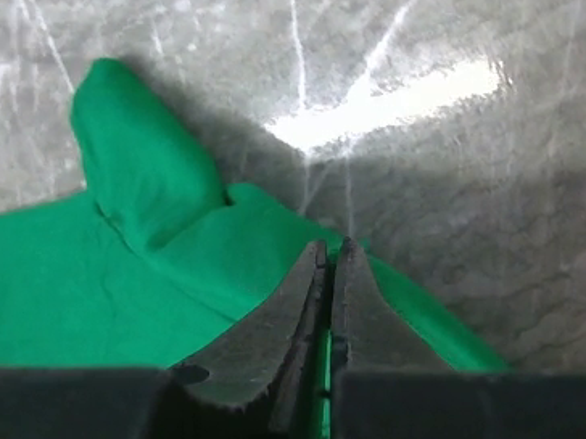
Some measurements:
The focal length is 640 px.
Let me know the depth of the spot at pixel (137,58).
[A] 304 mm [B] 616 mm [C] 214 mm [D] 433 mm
A
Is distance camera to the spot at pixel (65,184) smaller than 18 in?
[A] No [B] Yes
B
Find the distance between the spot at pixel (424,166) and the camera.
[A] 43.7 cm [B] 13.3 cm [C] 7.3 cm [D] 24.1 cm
D
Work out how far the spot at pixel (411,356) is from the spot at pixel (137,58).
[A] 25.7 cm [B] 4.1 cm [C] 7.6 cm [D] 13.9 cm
A
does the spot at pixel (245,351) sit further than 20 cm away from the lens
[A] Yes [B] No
B
